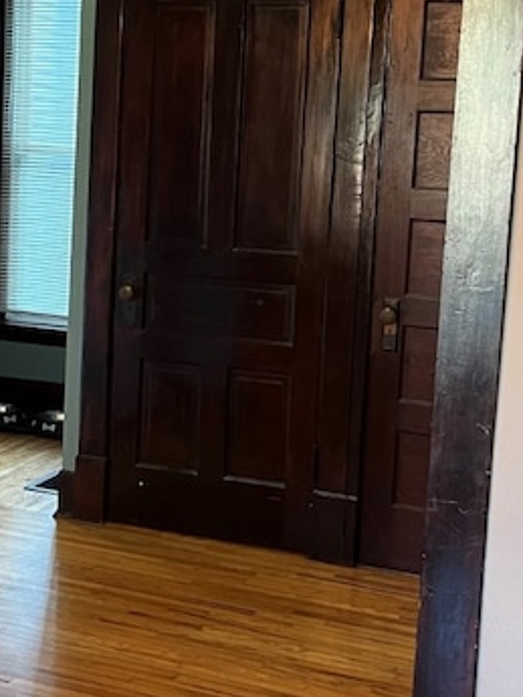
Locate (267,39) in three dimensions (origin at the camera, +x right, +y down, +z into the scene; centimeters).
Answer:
(2, -111, 429)

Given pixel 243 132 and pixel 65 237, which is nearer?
pixel 243 132

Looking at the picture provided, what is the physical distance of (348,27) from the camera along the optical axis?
4.18 metres

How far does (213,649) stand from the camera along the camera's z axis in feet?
12.2

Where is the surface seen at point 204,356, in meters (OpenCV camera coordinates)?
(-0.22, 0.03, 4.56)

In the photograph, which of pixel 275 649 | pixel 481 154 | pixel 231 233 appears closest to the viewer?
pixel 481 154

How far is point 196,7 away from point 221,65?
0.24 metres

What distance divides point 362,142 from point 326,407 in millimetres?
955

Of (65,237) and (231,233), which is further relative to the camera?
(65,237)

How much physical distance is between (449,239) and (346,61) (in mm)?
2380

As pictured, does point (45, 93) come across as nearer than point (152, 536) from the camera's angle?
No

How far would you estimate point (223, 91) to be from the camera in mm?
4366

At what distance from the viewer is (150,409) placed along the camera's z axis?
4.65 m

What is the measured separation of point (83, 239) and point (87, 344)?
41 centimetres

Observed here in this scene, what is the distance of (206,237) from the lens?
4484mm

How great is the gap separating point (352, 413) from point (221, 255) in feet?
2.43

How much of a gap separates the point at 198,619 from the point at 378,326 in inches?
46.7

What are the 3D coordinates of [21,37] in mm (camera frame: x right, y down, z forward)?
(-1267, -1645, 6195)

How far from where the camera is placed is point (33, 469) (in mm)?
5421

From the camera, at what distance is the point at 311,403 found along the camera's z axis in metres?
4.45

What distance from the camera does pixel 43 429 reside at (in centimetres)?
605

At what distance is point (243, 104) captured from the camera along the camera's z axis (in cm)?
436

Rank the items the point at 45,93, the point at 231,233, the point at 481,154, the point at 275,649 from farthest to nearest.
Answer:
1. the point at 45,93
2. the point at 231,233
3. the point at 275,649
4. the point at 481,154
